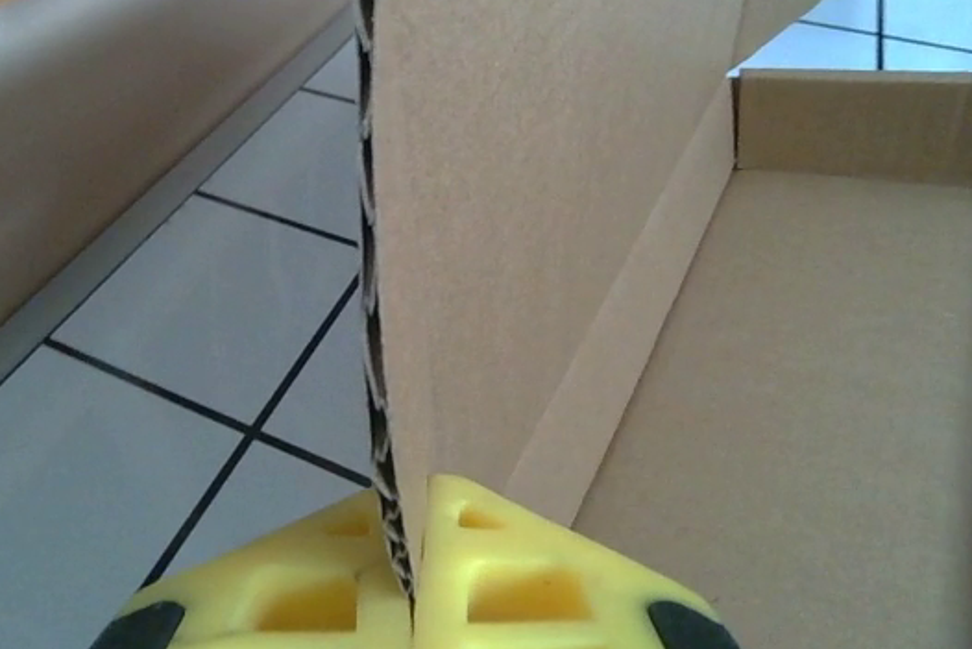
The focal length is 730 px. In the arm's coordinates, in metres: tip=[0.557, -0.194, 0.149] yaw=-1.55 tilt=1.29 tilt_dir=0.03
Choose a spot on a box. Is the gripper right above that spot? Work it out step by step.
Box: pixel (825, 474)
Going straight down, the gripper lands: below the picture
Gap right in the picture: about 0.127 m
Gap up in the picture: about 0.074 m
Picture right, in the arm's axes = (cos(yaw), sin(yaw)) = (cos(-1.55), sin(-1.55)) = (0.021, -1.000)
Picture up, in the arm's axes = (-sin(yaw), cos(yaw)) = (1.000, 0.021)
Move = gap right * picture right + gap up * picture up = 0.127 * (0.021, -1.000) + 0.074 * (1.000, 0.021) = (0.077, -0.125) m
New position = tip + move = (0.557, -0.194) + (0.077, -0.125) = (0.634, -0.319) m
Length of the move = sqrt(0.077^2 + (-0.125)^2) = 0.147 m
Lined up (within 0.02 m)? 0.147 >= 0.02, so no
